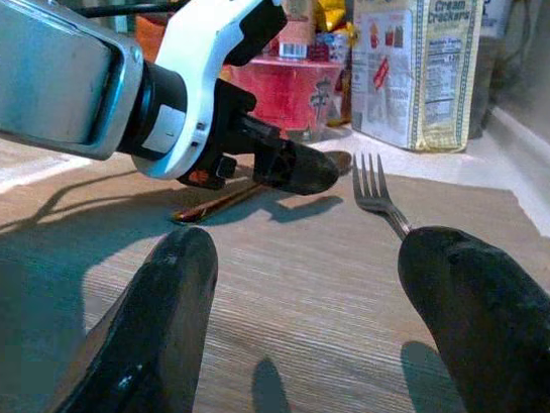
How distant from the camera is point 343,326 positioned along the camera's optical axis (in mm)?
155

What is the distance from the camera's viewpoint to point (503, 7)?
1.471ft

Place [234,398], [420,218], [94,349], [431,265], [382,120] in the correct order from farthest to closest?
1. [382,120]
2. [420,218]
3. [234,398]
4. [431,265]
5. [94,349]

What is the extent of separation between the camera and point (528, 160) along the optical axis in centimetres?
36.0

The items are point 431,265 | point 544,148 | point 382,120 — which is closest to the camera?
point 431,265

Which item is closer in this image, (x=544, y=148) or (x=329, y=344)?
(x=329, y=344)

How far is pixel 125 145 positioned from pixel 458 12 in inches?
13.94

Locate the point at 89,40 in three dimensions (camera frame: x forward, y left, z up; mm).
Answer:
(156, 71, 63)

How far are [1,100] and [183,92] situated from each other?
76mm

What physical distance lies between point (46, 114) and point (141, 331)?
0.411 feet

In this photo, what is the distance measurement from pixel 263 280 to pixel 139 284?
0.113 meters

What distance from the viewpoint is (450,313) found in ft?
0.266

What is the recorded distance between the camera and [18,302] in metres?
0.200

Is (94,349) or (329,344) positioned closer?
(94,349)

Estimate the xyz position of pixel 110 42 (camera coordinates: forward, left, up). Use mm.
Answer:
(165, 66, 66)

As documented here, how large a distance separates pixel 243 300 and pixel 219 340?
0.061 feet

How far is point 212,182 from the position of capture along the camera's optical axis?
227 mm

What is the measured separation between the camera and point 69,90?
0.516ft

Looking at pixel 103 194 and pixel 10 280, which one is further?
pixel 103 194

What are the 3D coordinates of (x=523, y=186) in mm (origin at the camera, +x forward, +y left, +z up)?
(326, -201, 16)

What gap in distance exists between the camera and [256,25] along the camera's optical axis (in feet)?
0.671

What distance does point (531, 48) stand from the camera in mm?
470

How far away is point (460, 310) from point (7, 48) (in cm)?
15.7
